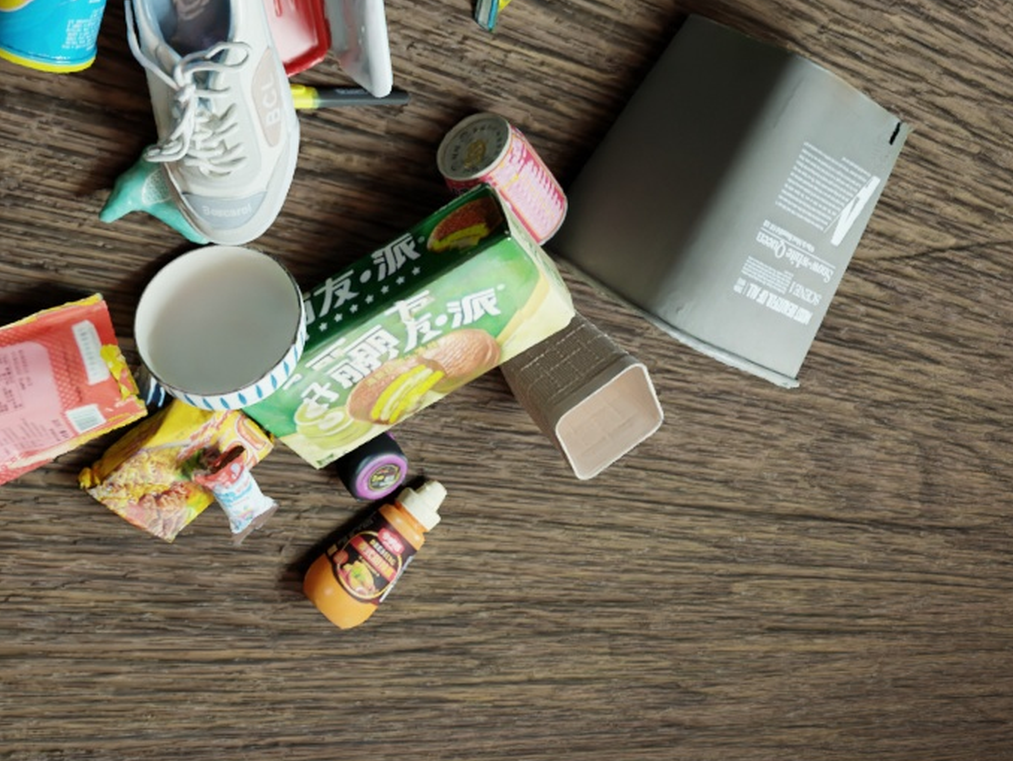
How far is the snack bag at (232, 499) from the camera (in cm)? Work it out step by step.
Opposite edges: (215, 458), (260, 525)
Actual size ≈ 6.0 cm
Size in pixels = √((260 - 215)² + (525 - 458)²) = 81 px
Focal length ≈ 1370 px
Distance = focal length · actual size / size in pixels = 1370 · 6.0 / 81 = 101.5 cm
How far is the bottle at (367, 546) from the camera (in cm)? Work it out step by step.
Opposite edges: (318, 610), (443, 485)
Actual size ≈ 15.3 cm
Size in pixels = √((443 - 318)² + (610 - 485)²) = 177 px
Distance = focal length · actual size / size in pixels = 1370 · 15.3 / 177 = 118.4 cm
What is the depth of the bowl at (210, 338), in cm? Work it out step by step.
Opposite edges: (133, 327), (306, 327)
Actual size ≈ 12.0 cm
Size in pixels = 306 - 133 = 173 px
Distance = focal length · actual size / size in pixels = 1370 · 12.0 / 173 = 95.0 cm
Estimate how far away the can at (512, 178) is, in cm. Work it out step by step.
Opposite edges: (445, 134), (567, 210)
Actual size ≈ 10.7 cm
Size in pixels = √((567 - 445)² + (210 - 134)²) = 144 px
Distance = focal length · actual size / size in pixels = 1370 · 10.7 / 144 = 101.8 cm
